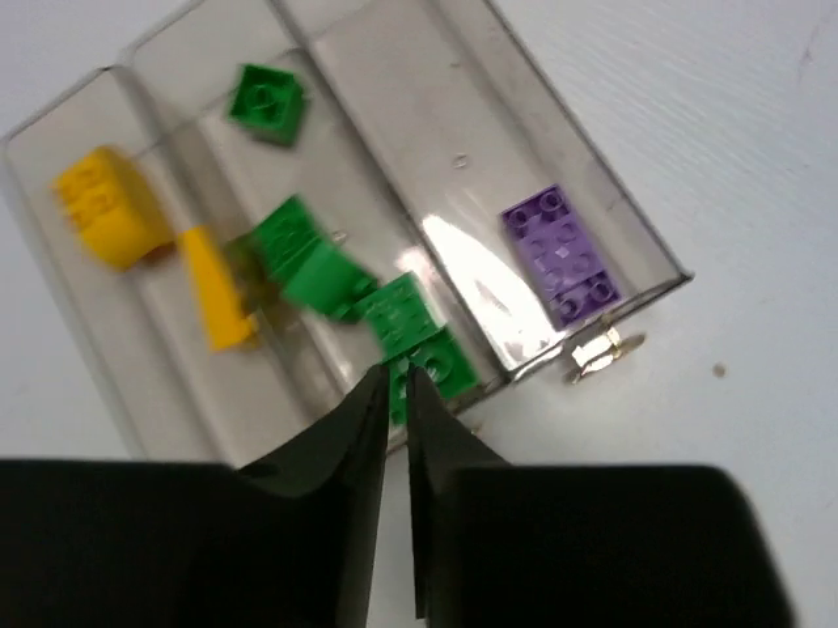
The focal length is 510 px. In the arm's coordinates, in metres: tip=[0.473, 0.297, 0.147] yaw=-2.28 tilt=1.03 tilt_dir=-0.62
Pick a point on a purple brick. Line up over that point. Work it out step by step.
Purple brick: at (571, 306)
Where the gripper would land: (442, 385)
Error right in the picture ≈ 0.064 m
Error up in the picture ≈ 0.036 m
Picture right, in the arm's axes = (cos(yaw), sin(yaw)) = (cos(-2.28), sin(-2.28)) = (-0.651, -0.759)
Picture up, in the arm's axes = (-sin(yaw), cos(yaw)) = (0.759, -0.651)
Move = error right × picture right + error up × picture up = 0.064 × (-0.651, -0.759) + 0.036 × (0.759, -0.651) = (-0.014, -0.072) m
New position = tip + move = (0.473, 0.297) + (-0.014, -0.072) = (0.459, 0.225) m
Length of the move = √((-0.014)² + (-0.072)²) = 0.073 m
Lined up already (within 0.02 m)? 0.073 ≥ 0.02, so no
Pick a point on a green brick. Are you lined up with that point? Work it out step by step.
Green brick: at (269, 104)
Where the gripper would land: (442, 385)
Error right in the picture ≈ -0.089 m
Error up in the picture ≈ 0.148 m
Picture right, in the arm's axes = (cos(yaw), sin(yaw)) = (cos(-2.28), sin(-2.28)) = (-0.651, -0.759)
Picture up, in the arm's axes = (-sin(yaw), cos(yaw)) = (0.759, -0.651)
Move = error right × picture right + error up × picture up = -0.089 × (-0.651, -0.759) + 0.148 × (0.759, -0.651) = (0.170, -0.029) m
New position = tip + move = (0.473, 0.297) + (0.170, -0.029) = (0.643, 0.268) m
Length of the move = √(0.170² + (-0.029)²) = 0.172 m
Lined up (within 0.02 m)? 0.172 ≥ 0.02, so no
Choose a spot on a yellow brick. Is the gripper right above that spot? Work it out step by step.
Yellow brick: at (111, 208)
Where the gripper would land: (442, 385)
Error right in the picture ≈ -0.164 m
Error up in the picture ≈ 0.088 m
Picture right, in the arm's axes = (cos(yaw), sin(yaw)) = (cos(-2.28), sin(-2.28)) = (-0.651, -0.759)
Picture up, in the arm's axes = (-sin(yaw), cos(yaw)) = (0.759, -0.651)
Move = error right × picture right + error up × picture up = -0.164 × (-0.651, -0.759) + 0.088 × (0.759, -0.651) = (0.174, 0.067) m
New position = tip + move = (0.473, 0.297) + (0.174, 0.067) = (0.647, 0.364) m
Length of the move = √(0.174² + 0.067²) = 0.186 m
Lined up (within 0.02 m)? 0.186 ≥ 0.02, so no
